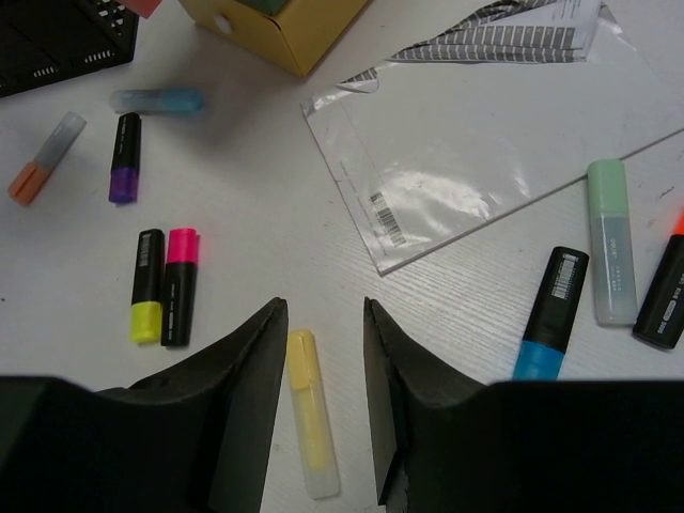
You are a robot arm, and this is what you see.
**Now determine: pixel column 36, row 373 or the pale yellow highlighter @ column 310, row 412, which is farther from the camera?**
Pixel column 36, row 373.

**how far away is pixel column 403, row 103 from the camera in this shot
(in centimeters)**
Approx. 36.8 centimeters.

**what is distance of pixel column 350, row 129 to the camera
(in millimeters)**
Approx. 375 millimeters.

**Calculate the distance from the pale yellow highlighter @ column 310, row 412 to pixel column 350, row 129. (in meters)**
Approx. 0.241 meters.

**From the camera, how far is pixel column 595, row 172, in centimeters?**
Approx. 30.0 centimeters.

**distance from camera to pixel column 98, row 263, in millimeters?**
Approx. 413 millimeters.

